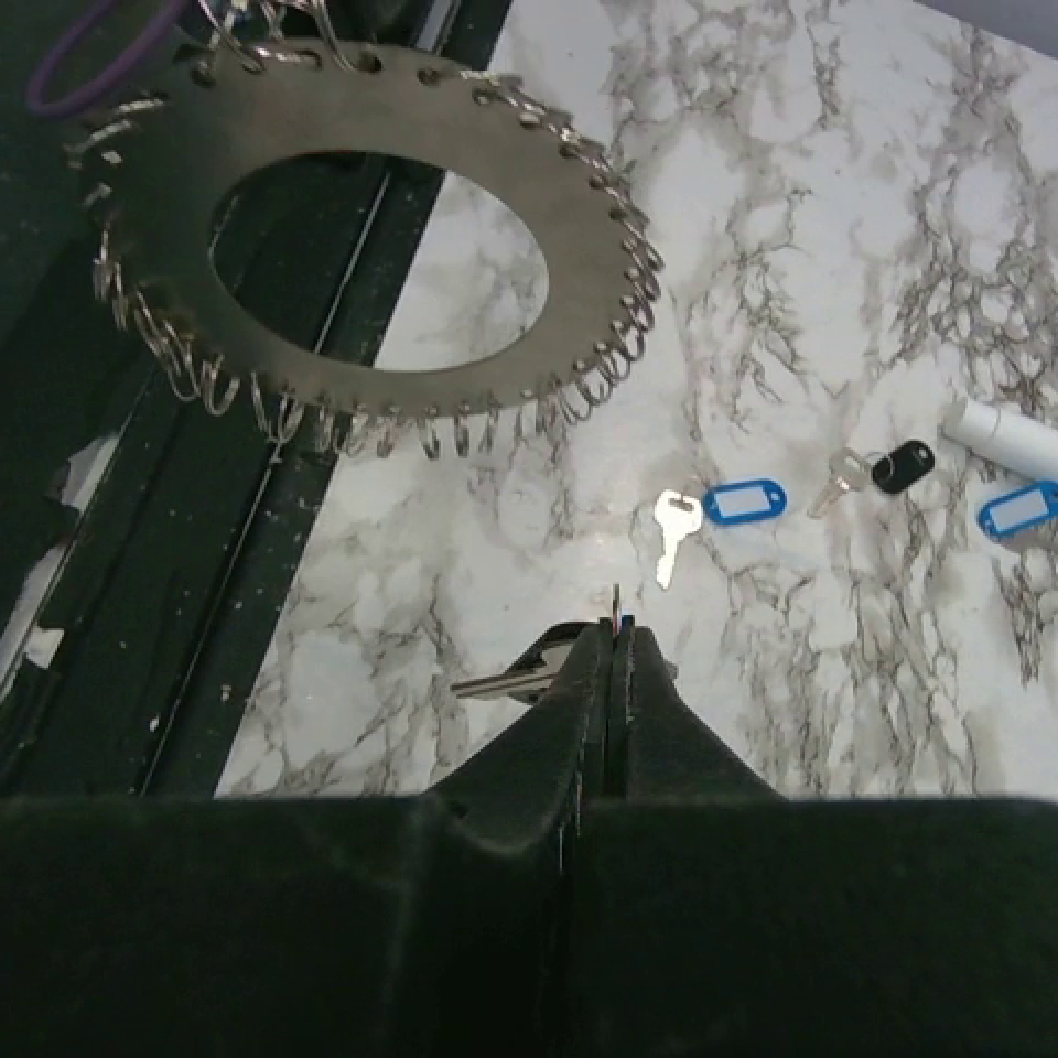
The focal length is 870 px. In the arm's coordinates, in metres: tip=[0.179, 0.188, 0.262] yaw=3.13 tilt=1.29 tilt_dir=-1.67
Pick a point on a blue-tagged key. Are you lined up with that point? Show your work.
Blue-tagged key: at (743, 501)
Going straight down, the gripper lands at: (471, 806)
Offset right in the picture ≈ 0.131 m
Offset up in the picture ≈ 0.158 m
Picture right, in the arm's axes = (cos(yaw), sin(yaw)) = (cos(3.13), sin(3.13)) = (-1.000, 0.012)
Picture up, in the arm's axes = (-sin(yaw), cos(yaw)) = (-0.012, -1.000)
Move = offset right × picture right + offset up × picture up = 0.131 × (-1.000, 0.012) + 0.158 × (-0.012, -1.000) = (-0.133, -0.156) m
Target = tip + move = (0.179, 0.188) + (-0.133, -0.156) = (0.046, 0.032) m
Distance to move = √((-0.133)² + (-0.156)²) = 0.205 m
Lined up (within 0.02 m)? 0.205 ≥ 0.02, so no
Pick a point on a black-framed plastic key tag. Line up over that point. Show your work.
Black-framed plastic key tag: at (909, 461)
Going straight down, the gripper lands at: (471, 806)
Offset right in the picture ≈ 0.235 m
Offset up in the picture ≈ 0.195 m
Picture right, in the arm's axes = (cos(yaw), sin(yaw)) = (cos(3.13), sin(3.13)) = (-1.000, 0.012)
Picture up, in the arm's axes = (-sin(yaw), cos(yaw)) = (-0.012, -1.000)
Move = offset right × picture right + offset up × picture up = 0.235 × (-1.000, 0.012) + 0.195 × (-0.012, -1.000) = (-0.237, -0.192) m
Target = tip + move = (0.179, 0.188) + (-0.237, -0.192) = (-0.058, -0.004) m
Distance to move = √((-0.237)² + (-0.192)²) = 0.305 m
Already lined up (within 0.02 m)? 0.305 ≥ 0.02, so no
